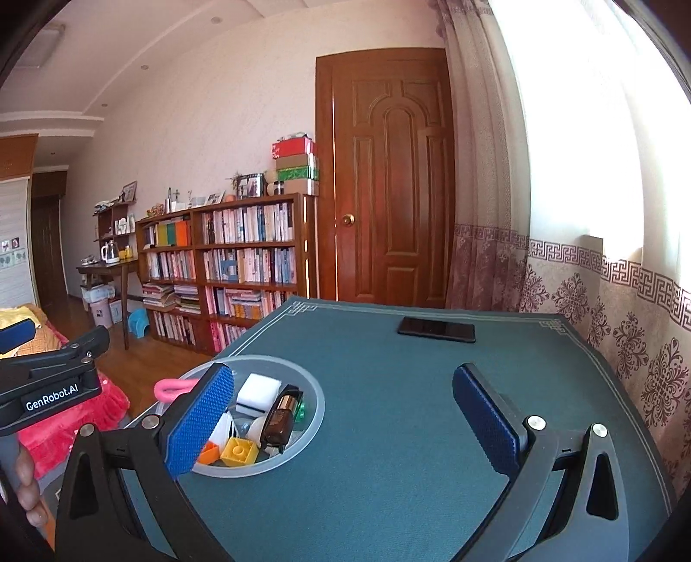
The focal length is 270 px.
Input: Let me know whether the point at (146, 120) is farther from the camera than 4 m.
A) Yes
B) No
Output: B
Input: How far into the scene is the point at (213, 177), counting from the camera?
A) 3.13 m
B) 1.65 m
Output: B
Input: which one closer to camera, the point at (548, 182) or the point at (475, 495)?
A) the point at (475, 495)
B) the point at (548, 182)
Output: A
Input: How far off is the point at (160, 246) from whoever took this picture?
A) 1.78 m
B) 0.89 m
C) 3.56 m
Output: A
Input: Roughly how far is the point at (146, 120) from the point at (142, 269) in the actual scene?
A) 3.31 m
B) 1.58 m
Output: B
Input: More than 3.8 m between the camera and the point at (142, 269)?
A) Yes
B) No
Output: B
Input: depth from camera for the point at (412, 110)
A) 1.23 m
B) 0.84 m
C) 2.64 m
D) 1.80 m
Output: A
